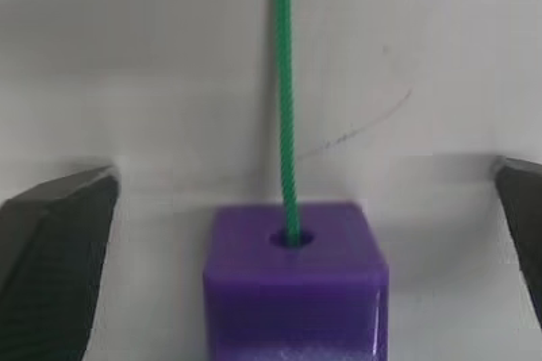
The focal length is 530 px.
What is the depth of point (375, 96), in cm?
9.9
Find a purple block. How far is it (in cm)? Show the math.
Position in the image: (296, 317)
Opposite edges: (206, 319), (387, 319)
Apparent size = 387 - 206 = 181 px
True size ≈ 2.8 cm
Depth = focal length · true size / apparent size = 530 · 2.8 / 181 = 8.2 cm
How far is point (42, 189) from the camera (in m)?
0.082
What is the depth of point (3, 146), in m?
0.101
